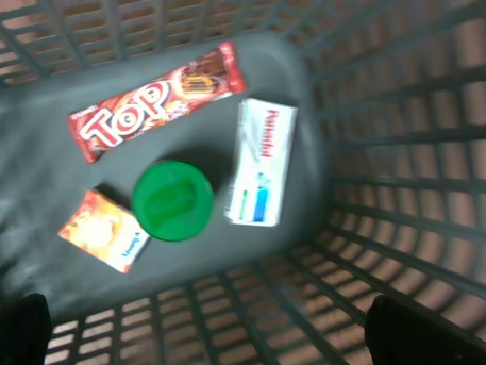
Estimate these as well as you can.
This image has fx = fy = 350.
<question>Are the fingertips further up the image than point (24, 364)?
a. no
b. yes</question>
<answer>b</answer>
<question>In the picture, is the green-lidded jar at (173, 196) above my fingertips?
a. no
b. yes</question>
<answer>b</answer>
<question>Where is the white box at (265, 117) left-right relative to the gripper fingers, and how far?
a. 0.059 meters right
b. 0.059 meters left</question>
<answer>a</answer>
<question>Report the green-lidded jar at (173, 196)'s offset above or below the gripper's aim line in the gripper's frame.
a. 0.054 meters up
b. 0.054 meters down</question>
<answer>b</answer>
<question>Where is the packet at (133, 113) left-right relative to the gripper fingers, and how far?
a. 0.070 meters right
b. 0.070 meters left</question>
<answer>b</answer>
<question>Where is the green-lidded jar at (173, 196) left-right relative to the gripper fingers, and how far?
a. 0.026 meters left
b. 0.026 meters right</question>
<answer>a</answer>
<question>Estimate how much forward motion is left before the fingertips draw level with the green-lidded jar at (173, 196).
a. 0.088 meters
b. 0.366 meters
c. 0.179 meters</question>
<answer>c</answer>
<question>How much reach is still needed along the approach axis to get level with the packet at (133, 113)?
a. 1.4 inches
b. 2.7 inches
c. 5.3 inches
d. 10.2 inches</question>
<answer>d</answer>
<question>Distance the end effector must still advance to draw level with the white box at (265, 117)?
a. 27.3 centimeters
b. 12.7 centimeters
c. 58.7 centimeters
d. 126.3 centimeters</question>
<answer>a</answer>
